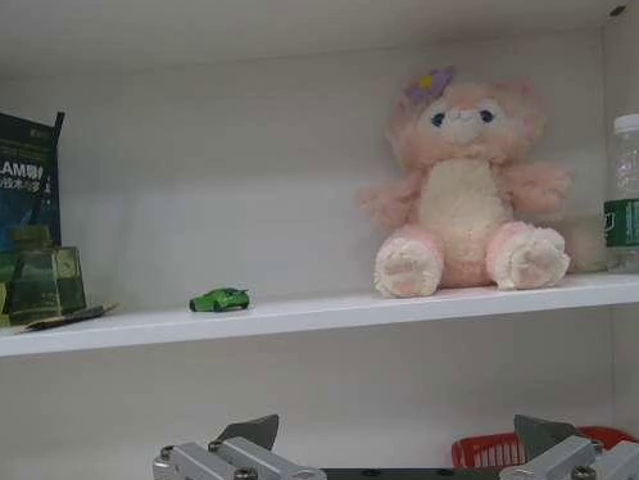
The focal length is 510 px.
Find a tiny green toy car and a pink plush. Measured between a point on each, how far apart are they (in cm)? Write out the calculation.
Tiny green toy car: pixel (220, 300), depth ≈ 54.1 cm
Pink plush: pixel (462, 137), depth ≈ 58.1 cm
Difference in the image plane ≈ 32.7 cm
Depth difference = 58.1 - 54.1 = 4.0 cm
Straight-line distance = √(difference in the image plane² + depth difference²) = √(32.7² + 4.0²) = 32.9 cm
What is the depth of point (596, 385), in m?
0.740
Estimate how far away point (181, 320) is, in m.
0.509
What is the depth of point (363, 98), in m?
0.689
